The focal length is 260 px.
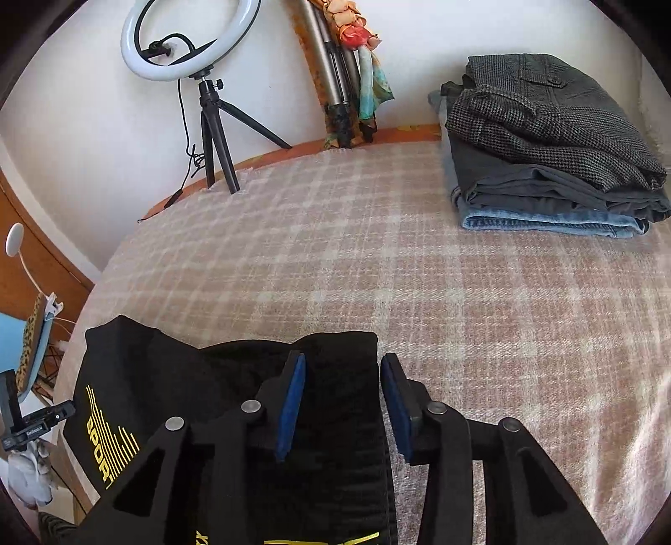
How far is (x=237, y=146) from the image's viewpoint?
436 millimetres

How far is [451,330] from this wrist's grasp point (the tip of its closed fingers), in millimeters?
70

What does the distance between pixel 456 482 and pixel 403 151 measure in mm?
333

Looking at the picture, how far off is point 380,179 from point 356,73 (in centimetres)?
16.7

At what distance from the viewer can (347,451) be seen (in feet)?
0.364

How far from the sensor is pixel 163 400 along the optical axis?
6.10 inches

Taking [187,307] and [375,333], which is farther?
[187,307]

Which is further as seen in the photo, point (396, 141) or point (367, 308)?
point (396, 141)

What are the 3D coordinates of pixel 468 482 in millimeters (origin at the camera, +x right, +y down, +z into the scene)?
(31, 47, 43)

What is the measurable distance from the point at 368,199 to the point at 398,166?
0.069 metres

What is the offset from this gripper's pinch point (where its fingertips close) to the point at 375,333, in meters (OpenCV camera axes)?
(0.022, -0.009, 0.030)

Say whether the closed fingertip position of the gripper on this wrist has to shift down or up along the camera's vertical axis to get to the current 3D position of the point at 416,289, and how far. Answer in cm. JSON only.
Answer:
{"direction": "up", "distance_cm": 3.7}

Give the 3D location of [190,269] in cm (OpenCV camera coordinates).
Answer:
(-17.5, -2.4, 27.0)

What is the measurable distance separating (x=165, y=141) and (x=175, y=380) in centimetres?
55.9

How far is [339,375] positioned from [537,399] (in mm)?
116

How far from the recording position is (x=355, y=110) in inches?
11.35

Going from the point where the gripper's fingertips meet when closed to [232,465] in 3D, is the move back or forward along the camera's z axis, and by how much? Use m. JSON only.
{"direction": "back", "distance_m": 0.079}

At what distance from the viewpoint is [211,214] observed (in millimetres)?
336

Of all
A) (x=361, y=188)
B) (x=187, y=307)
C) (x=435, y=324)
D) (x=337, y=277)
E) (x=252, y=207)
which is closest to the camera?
(x=435, y=324)

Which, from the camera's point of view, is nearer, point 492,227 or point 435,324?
point 435,324

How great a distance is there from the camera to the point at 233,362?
16.6cm

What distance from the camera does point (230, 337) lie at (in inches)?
7.53

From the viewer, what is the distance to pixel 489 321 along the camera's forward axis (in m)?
0.140

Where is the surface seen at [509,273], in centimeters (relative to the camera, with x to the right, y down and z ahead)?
(12.0, -1.1, 15.3)

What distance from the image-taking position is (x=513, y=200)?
5.97 inches

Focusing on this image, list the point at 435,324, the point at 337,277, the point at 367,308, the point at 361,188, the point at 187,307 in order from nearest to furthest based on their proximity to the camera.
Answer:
1. the point at 435,324
2. the point at 367,308
3. the point at 337,277
4. the point at 187,307
5. the point at 361,188

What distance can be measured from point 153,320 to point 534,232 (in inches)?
15.35
